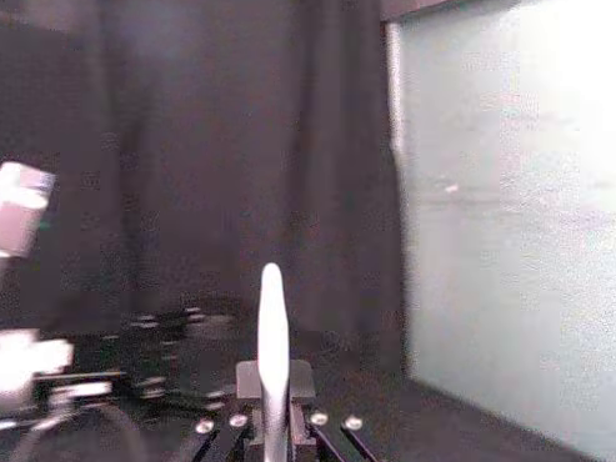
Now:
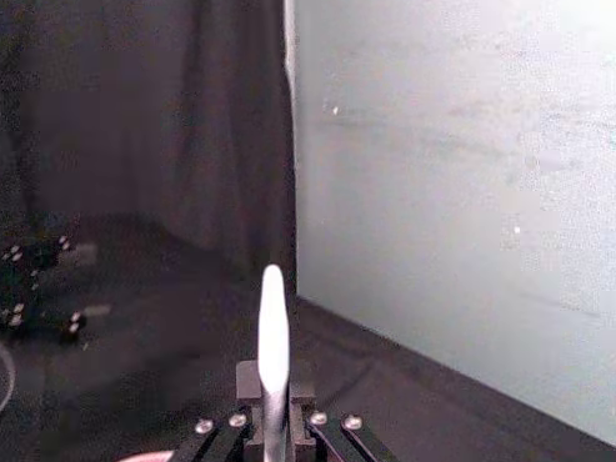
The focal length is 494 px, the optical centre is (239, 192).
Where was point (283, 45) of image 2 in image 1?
[390, 126]
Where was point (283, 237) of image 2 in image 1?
[393, 321]
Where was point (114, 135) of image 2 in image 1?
[220, 215]
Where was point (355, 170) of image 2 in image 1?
[478, 251]
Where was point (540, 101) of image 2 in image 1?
out of view
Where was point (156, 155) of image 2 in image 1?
[261, 235]
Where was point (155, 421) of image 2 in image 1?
out of view
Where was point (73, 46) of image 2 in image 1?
[185, 128]
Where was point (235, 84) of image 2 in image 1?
[342, 163]
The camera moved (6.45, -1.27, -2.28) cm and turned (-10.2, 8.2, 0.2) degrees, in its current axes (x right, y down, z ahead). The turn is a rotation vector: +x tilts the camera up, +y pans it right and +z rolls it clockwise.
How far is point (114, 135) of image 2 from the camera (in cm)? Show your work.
In image 1: (220, 215)
Lens distortion: small
Without the rotation = (220, 215) rotated by (10.2, -8.2, -0.2) degrees = (148, 126)
Disparity in x = 148 − 114 = 34 px
Pixels from centre = 148 − 239 = -91 px
Depth = (focal length × move right − pixels from centre × move ahead) / disparity = (494 × 6.45 − (-91) × (-2.28)) / 34 = (3186.3 − 207.48) / 34 = 2978.82 / 34 = 87.6 cm
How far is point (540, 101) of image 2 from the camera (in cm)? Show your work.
In image 1: out of view, so can't triangulate
Depth by eye ≈ 61.9 cm
